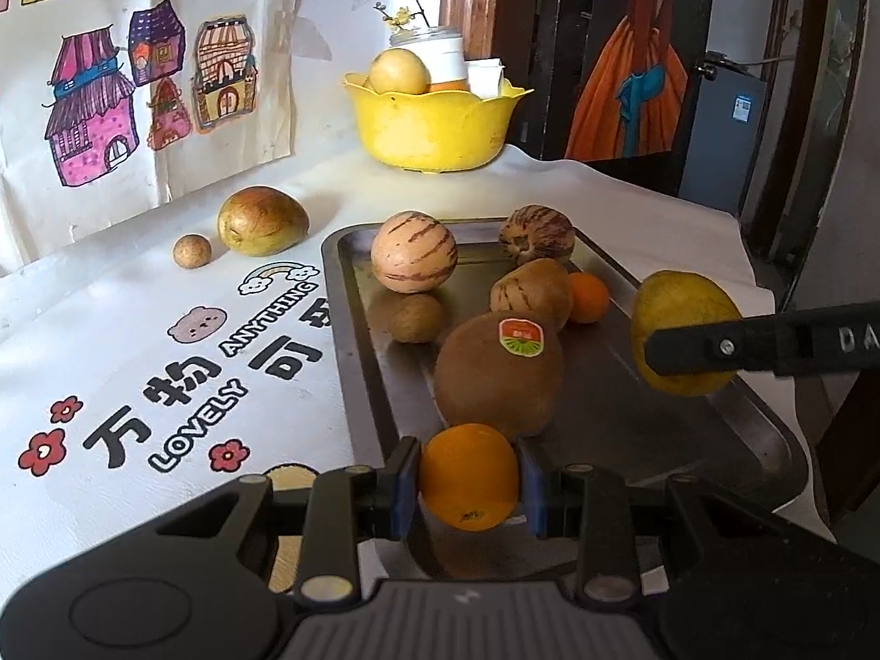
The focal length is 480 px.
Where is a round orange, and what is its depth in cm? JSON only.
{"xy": [468, 484], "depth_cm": 13.5}
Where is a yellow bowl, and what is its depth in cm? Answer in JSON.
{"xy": [447, 129], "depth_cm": 45.7}
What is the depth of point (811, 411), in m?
1.012
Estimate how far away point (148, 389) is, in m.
0.209
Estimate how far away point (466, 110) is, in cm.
44.5
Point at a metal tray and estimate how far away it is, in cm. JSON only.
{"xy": [613, 422], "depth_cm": 22.4}
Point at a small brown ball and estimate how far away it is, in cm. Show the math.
Location: (418, 319)
Edges: (390, 318), (444, 318)
Size in the image = 444 - 390 = 54 px
Real size ≈ 2.9 cm
Distance from the camera = focal length · real size / size in the image = 480 · 2.9 / 54 = 25.8 cm
